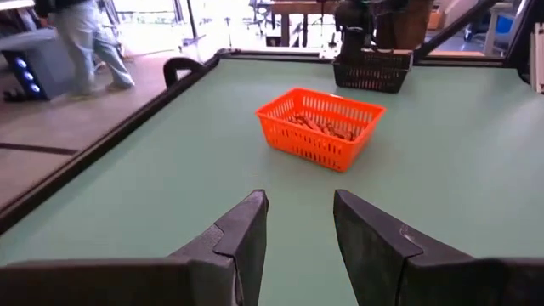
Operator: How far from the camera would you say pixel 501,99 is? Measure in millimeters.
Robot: Approximately 510 millimeters.
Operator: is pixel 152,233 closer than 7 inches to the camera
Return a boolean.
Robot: False
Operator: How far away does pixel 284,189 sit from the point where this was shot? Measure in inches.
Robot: Looks like 13.5 inches.
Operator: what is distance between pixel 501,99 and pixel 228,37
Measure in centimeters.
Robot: About 343.4 centimeters apart.
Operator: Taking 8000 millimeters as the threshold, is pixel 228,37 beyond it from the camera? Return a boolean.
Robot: False
